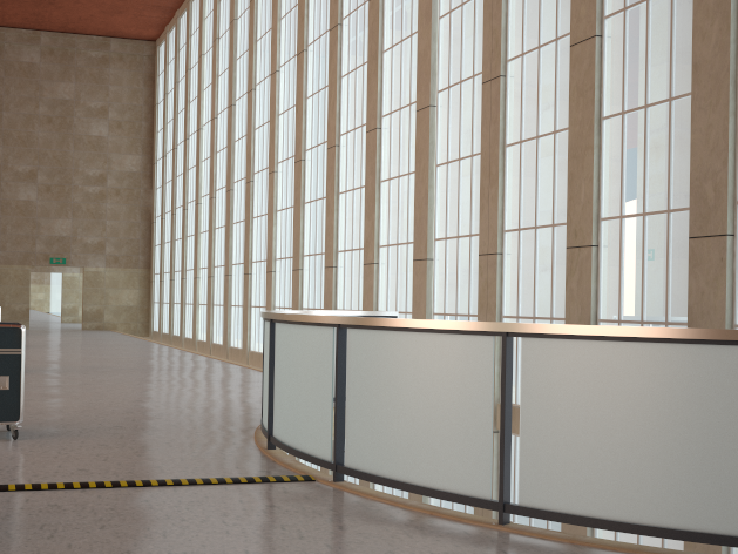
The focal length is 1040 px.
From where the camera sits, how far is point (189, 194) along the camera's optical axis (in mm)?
51344

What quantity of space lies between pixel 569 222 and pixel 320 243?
14193mm

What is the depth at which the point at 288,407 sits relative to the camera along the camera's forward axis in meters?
12.3

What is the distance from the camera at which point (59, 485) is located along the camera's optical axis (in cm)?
1015

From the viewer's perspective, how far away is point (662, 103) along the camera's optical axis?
16117 mm

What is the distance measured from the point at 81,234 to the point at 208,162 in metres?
16.1

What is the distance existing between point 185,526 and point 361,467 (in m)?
2.38

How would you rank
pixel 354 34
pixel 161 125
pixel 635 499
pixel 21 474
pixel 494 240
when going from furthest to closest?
pixel 161 125 → pixel 354 34 → pixel 494 240 → pixel 21 474 → pixel 635 499

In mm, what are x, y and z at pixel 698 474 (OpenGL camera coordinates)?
(2525, -1520, -8123)

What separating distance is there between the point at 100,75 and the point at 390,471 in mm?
54727

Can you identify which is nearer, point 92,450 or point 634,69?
point 92,450

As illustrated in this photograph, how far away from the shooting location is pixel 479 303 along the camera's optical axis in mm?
21268

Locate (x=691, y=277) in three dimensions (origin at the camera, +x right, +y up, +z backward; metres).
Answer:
(4.59, -0.01, -15.12)

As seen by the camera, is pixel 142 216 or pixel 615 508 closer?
pixel 615 508

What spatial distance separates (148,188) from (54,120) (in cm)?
666

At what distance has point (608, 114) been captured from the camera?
17456mm

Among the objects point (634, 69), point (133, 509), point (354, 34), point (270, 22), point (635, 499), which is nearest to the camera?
point (635, 499)

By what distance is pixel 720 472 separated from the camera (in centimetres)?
806

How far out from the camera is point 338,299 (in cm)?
2984

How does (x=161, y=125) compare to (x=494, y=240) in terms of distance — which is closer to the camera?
(x=494, y=240)

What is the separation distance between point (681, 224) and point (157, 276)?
47.3 metres

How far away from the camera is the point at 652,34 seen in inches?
646

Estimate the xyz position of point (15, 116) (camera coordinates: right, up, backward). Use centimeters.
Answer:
(-2034, 923, -5884)
